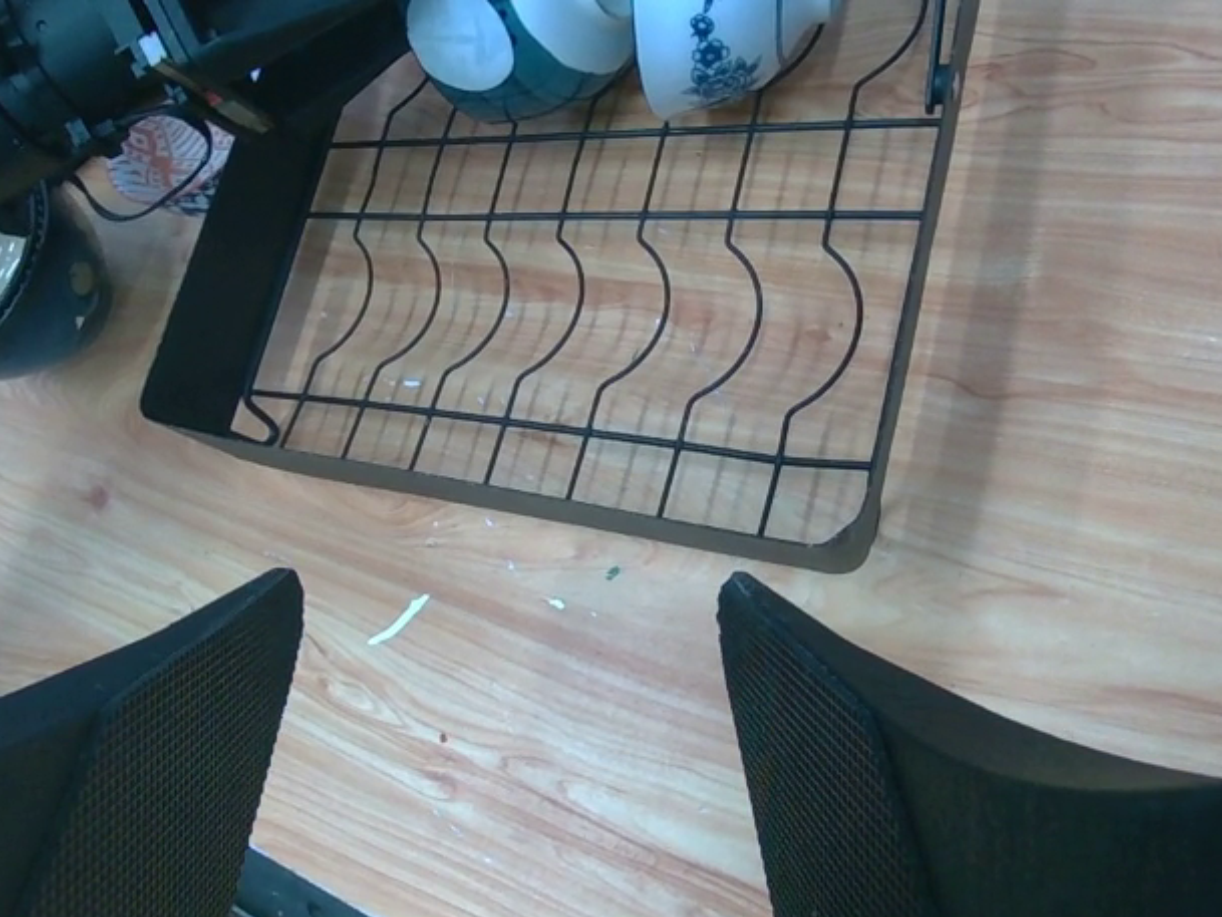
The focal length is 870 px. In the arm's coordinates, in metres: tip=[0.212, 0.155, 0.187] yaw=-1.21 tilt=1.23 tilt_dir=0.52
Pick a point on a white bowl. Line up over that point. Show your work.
White bowl: pixel (717, 45)
Going straight down, the gripper lands at: (734, 680)
Error right in the image ≈ 0.027 m
Error up in the image ≈ 0.195 m
Image right, in the arm's axes = (cos(yaw), sin(yaw)) = (cos(-1.21), sin(-1.21)) = (0.353, -0.936)
Image up, in the arm's axes = (-sin(yaw), cos(yaw)) = (0.936, 0.353)
Move = error right · image right + error up · image up = 0.027 · (0.353, -0.936) + 0.195 · (0.936, 0.353) = (0.192, 0.044) m
Goal = tip + move = (0.212, 0.155) + (0.192, 0.044) = (0.404, 0.199) m
Distance to move = √(0.192² + 0.044²) = 0.197 m
Lined up before moving (within 0.02 m)? 0.197 ≥ 0.02, so no
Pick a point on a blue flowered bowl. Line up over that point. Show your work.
Blue flowered bowl: pixel (522, 59)
Going straight down, the gripper lands at: (734, 680)
Error right in the image ≈ -0.043 m
Error up in the image ≈ 0.216 m
Image right, in the arm's axes = (cos(yaw), sin(yaw)) = (cos(-1.21), sin(-1.21)) = (0.353, -0.936)
Image up, in the arm's axes = (-sin(yaw), cos(yaw)) = (0.936, 0.353)
Move = error right · image right + error up · image up = -0.043 · (0.353, -0.936) + 0.216 · (0.936, 0.353) = (0.187, 0.116) m
Goal = tip + move = (0.212, 0.155) + (0.187, 0.116) = (0.399, 0.271) m
Distance to move = √(0.187² + 0.116²) = 0.220 m
Lined up before moving (within 0.02 m)? 0.220 ≥ 0.02, so no
